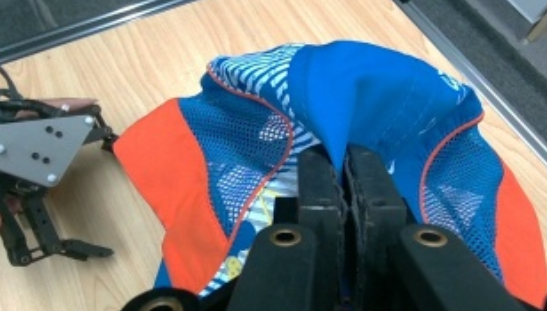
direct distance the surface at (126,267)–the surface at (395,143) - 30.8 cm
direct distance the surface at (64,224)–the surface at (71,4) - 124.2 cm
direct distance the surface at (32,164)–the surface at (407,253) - 27.6 cm
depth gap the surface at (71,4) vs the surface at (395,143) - 122.9 cm
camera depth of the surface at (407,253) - 6.6 cm
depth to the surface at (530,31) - 129.1 cm
